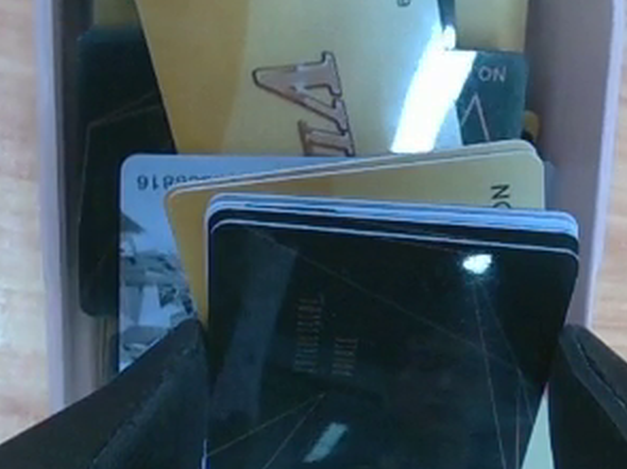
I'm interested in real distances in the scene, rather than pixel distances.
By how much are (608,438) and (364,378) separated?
0.165 ft

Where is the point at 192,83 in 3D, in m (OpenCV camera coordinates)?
(-0.021, -0.027, 0.168)

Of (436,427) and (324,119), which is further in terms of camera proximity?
(324,119)

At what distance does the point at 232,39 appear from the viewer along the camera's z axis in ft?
0.547

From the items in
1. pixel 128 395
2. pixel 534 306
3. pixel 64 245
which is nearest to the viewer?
pixel 128 395

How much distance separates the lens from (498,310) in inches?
5.28

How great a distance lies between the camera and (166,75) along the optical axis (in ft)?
0.546

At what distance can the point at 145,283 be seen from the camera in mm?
174

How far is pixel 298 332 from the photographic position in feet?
0.449

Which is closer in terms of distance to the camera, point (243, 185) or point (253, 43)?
point (243, 185)

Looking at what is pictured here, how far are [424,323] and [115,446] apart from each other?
56 millimetres

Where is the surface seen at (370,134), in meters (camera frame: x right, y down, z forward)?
(0.011, -0.019, 0.176)

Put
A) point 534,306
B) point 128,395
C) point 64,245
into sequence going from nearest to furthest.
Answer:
point 128,395 → point 534,306 → point 64,245

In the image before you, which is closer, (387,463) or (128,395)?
(128,395)

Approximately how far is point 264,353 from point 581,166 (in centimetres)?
7.4

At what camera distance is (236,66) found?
0.551 feet

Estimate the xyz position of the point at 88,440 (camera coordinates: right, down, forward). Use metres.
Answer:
(-0.022, 0.021, 0.095)

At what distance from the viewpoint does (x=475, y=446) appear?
0.486ft

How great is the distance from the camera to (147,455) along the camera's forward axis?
93 mm

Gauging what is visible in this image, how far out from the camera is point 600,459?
0.330ft

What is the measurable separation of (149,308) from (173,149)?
0.030 metres

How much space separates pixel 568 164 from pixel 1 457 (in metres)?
0.123

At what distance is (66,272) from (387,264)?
6.7 cm
